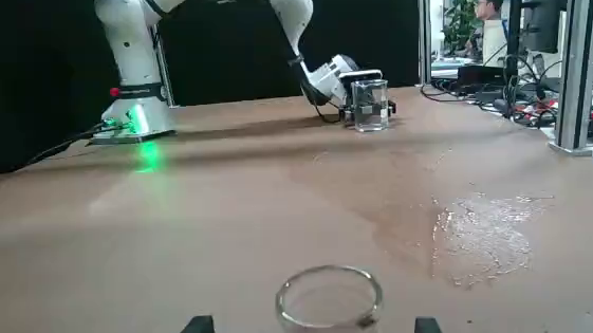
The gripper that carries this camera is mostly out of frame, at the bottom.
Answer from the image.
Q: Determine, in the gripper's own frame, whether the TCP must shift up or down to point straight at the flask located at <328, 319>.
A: down
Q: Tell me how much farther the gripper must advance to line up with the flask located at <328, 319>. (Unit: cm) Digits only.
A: 18.2
